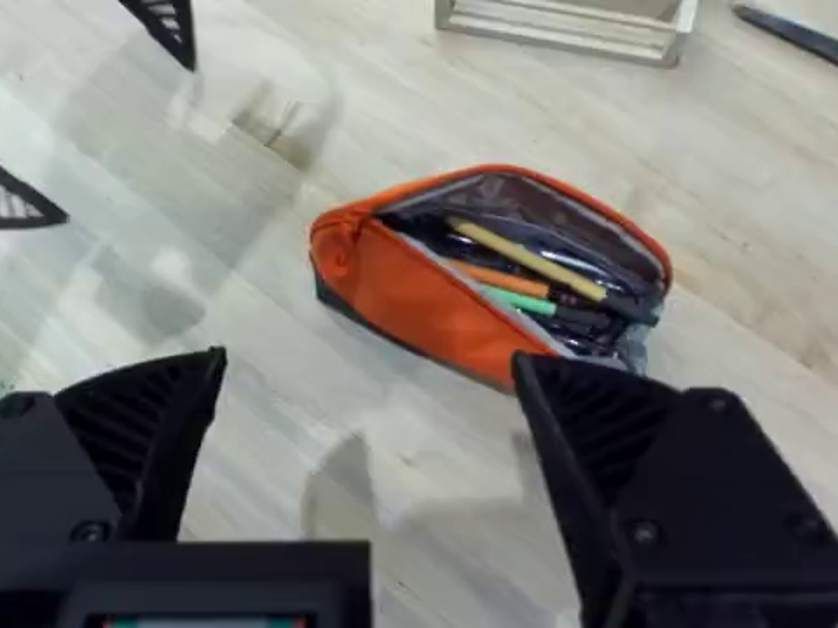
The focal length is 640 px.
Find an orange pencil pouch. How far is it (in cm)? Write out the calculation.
Pixel: (386, 241)
Edge pixels: (338, 207), (646, 331)
Span in pixels = √((646 - 338)² + (331 - 207)²) = 332 px
Physical span ≈ 20.6 cm
Depth = focal length × physical span / span in pixels = 640 × 20.6 / 332 = 39.7 cm
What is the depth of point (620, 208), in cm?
46.1
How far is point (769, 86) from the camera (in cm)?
47.5
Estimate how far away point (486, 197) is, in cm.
40.0
